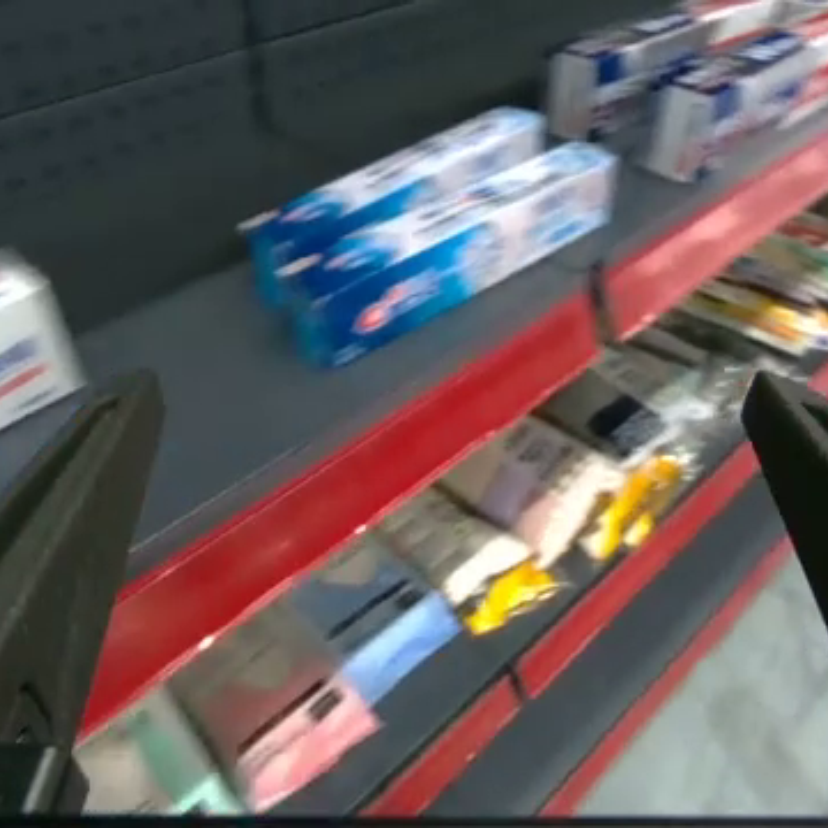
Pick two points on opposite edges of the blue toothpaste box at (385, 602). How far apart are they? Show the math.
Real span ≈ 10.4 cm
Edge pixels: (334, 645), (418, 575)
Span in pixels = √((418 − 334)² + (645 − 575)²) = 109 px
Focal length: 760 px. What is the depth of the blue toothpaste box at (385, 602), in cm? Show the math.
Depth = focal length × real span / span in pixels = 760 × 10.4 / 109 = 72.5 cm
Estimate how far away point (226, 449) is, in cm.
31.6
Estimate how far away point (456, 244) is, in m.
0.367
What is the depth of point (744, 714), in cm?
119.4
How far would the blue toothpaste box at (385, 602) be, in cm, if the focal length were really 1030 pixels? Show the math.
Depth = focal length × real span / span in pixels = 1030 × 10.4 / 109 = 98.3 cm
